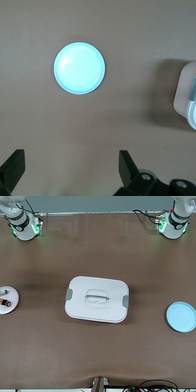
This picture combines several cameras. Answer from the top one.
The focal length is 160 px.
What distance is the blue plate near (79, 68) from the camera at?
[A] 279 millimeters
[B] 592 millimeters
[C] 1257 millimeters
B
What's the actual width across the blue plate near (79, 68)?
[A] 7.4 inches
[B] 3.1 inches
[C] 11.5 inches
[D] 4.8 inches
A
